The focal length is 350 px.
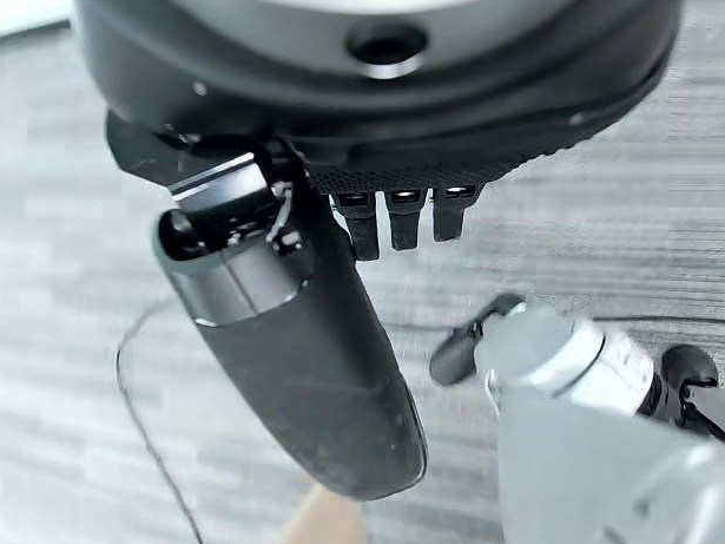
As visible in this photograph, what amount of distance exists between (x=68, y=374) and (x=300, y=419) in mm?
989

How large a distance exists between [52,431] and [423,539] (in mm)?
876

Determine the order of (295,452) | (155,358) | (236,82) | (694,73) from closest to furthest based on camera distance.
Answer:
(236,82)
(295,452)
(694,73)
(155,358)

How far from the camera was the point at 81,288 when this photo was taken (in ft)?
2.54

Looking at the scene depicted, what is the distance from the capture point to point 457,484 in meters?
0.60

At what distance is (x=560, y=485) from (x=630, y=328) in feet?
1.76

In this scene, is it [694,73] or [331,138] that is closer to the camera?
[331,138]

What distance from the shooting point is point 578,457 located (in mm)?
118

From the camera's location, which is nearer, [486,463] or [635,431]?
[635,431]

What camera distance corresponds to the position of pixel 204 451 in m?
0.72

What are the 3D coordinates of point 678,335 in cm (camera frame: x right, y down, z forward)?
(46.8, 9.5, 52.1)

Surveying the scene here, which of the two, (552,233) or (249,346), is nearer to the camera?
(249,346)

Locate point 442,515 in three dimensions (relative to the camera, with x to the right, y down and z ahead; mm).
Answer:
(140, 426, 608)

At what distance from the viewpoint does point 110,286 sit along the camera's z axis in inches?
29.57

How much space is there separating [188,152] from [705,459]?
142mm

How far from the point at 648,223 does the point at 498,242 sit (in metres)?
0.21

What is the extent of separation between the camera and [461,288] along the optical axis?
0.58 metres

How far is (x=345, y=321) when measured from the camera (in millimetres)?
81

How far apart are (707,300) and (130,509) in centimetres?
116.7

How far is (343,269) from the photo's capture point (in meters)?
0.08

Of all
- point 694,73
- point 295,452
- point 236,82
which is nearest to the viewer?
point 236,82

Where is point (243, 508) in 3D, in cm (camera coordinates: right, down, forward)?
(-24.0, 47.6, 70.3)

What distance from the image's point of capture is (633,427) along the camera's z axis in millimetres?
113
